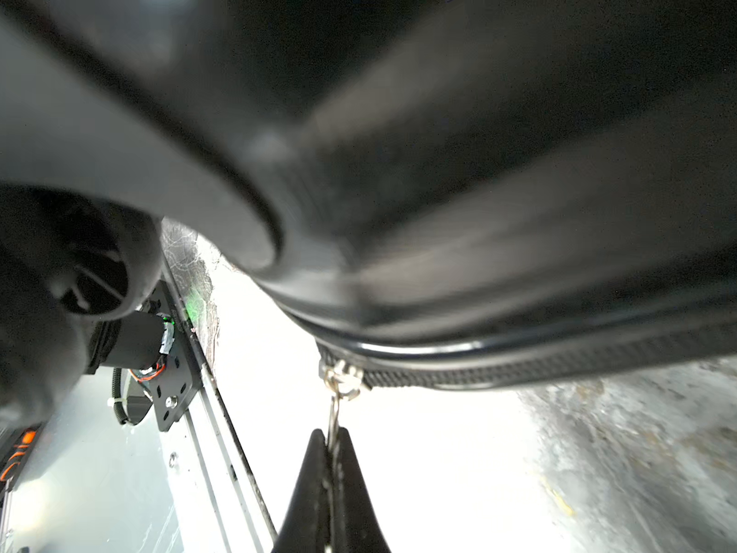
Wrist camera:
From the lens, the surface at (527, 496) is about 15.3 cm away.
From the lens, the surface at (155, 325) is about 34.2 cm away.
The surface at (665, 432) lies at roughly 13.8 cm from the camera.
